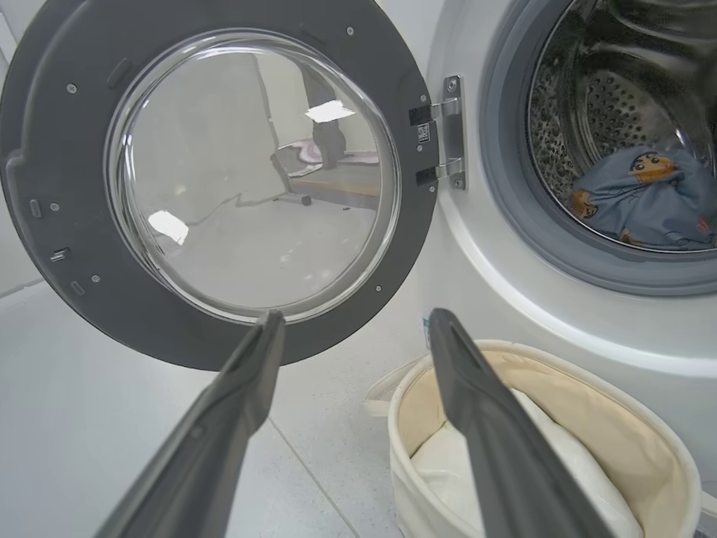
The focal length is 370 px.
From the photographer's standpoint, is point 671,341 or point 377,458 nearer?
point 671,341

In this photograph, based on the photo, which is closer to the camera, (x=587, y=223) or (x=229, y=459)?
(x=229, y=459)

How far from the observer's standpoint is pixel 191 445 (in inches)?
2.47

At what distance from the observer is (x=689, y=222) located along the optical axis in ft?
1.267

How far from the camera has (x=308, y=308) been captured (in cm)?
46.1

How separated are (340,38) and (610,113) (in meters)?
0.529

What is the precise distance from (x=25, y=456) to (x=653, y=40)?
4.566 ft

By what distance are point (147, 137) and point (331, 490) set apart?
0.551 meters

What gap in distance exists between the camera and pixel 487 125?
0.432 meters

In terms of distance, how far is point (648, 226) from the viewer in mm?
409

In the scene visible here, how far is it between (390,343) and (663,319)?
0.583 meters

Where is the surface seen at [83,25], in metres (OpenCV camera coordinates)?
(-0.227, -0.201, 0.287)

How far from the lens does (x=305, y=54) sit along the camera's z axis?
1.158 feet

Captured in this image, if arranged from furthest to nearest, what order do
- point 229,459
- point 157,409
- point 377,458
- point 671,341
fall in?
point 157,409 → point 377,458 → point 671,341 → point 229,459

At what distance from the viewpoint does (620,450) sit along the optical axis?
1.336 ft

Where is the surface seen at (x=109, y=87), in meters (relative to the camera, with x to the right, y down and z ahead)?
(-0.217, -0.158, 0.310)

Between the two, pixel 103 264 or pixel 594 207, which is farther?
pixel 594 207

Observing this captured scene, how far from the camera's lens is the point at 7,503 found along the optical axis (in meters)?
0.649

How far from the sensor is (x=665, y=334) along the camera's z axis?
367 mm

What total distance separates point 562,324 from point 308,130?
387 mm

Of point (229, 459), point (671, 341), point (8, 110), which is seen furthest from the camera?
point (671, 341)

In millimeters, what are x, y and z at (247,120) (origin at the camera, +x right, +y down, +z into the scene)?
(-110, -148, 361)

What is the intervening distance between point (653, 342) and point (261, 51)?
1.624 ft
